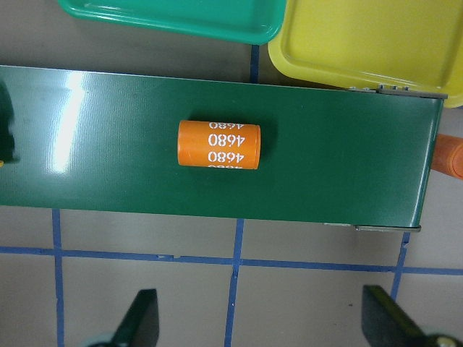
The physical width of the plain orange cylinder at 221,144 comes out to 4.4 centimetres.
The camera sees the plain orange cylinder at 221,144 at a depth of 31.9 centimetres.
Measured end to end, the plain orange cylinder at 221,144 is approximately 7.8 centimetres.
